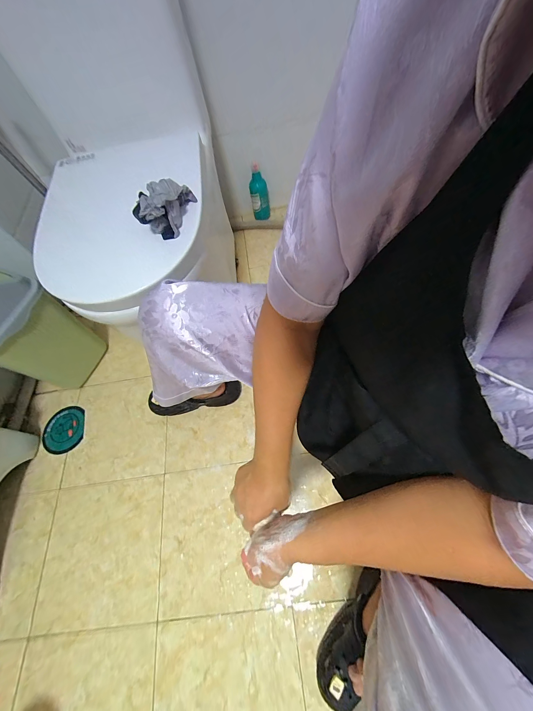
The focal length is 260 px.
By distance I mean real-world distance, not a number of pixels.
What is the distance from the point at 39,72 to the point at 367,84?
0.873 m

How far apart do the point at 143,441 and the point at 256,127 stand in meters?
1.093

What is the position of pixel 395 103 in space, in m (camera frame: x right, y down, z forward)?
(0.069, -0.136, 0.140)

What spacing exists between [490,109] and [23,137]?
120.4 cm

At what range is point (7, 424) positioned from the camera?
805 millimetres

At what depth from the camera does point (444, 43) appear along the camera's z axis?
0.119 meters

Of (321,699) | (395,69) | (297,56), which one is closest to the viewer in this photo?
(395,69)

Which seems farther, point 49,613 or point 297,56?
point 297,56

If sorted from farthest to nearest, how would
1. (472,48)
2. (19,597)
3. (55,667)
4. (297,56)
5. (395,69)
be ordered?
1. (297,56)
2. (19,597)
3. (55,667)
4. (395,69)
5. (472,48)

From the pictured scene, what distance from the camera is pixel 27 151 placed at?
840 millimetres

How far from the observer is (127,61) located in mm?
607

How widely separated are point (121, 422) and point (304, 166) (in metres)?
0.856

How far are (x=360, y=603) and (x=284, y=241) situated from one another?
2.504ft

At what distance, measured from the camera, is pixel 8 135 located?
0.779m

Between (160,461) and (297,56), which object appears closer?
(160,461)

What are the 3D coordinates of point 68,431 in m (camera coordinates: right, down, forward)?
(-0.619, 0.236, 0.814)

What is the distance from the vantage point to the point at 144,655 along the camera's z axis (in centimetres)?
56.3

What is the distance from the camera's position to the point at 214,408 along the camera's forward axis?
804 millimetres

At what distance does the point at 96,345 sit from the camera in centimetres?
87.1

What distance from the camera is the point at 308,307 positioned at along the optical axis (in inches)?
10.74

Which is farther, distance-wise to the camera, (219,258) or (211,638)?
(219,258)

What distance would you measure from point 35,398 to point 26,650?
63.9cm

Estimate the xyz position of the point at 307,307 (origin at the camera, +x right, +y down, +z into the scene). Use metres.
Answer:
(0.043, -0.051, 0.272)
